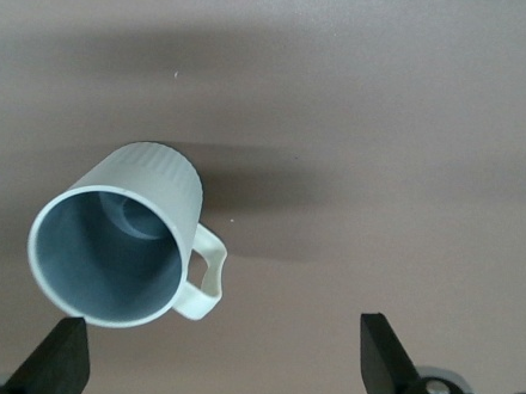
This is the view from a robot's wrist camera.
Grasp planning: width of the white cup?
95 millimetres
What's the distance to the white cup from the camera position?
318 millimetres
